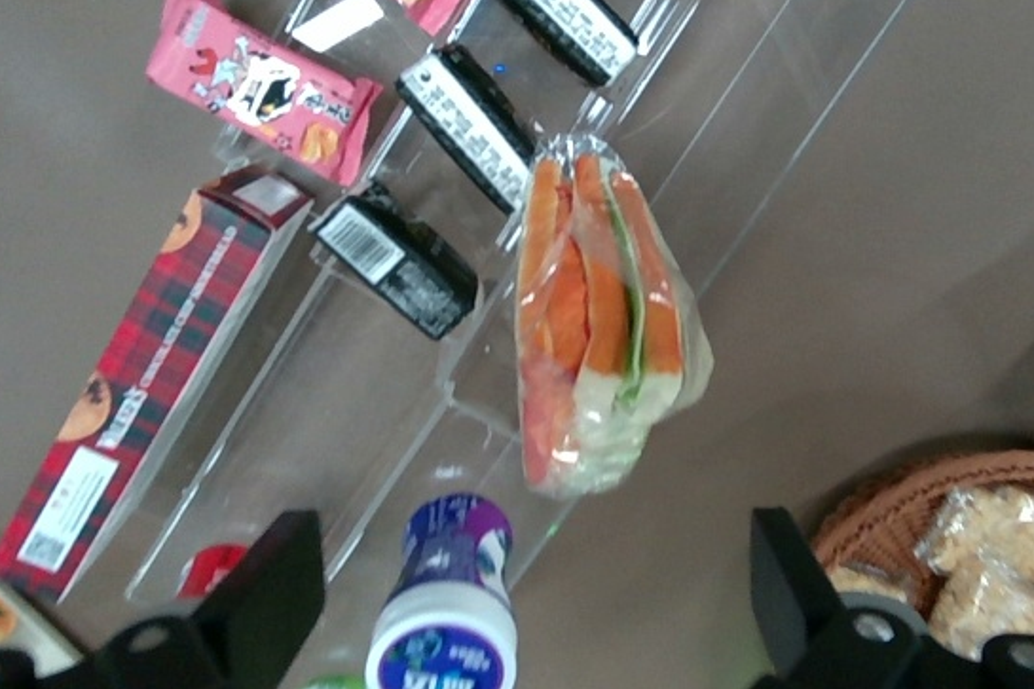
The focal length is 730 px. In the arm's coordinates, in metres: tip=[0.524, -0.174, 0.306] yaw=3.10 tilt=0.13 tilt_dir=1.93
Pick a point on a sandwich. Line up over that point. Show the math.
Sandwich: at (602, 310)
Spot straight below the gripper: (545, 379)
Error right in the picture ≈ 0.018 m
Error up in the picture ≈ 0.020 m
Picture right, in the arm's axes = (cos(yaw), sin(yaw)) = (cos(3.10), sin(3.10)) = (-0.999, 0.042)
Picture up, in the arm's axes = (-sin(yaw), cos(yaw)) = (-0.042, -0.999)
Move = error right × picture right + error up × picture up = 0.018 × (-0.999, 0.042) + 0.020 × (-0.042, -0.999) = (-0.019, -0.019) m
Goal = tip + move = (0.524, -0.174) + (-0.019, -0.019) = (0.505, -0.193) m
Distance to move = √((-0.019)² + (-0.019)²) = 0.027 m
Lined up already (within 0.02 m)? 0.027 ≥ 0.02, so no
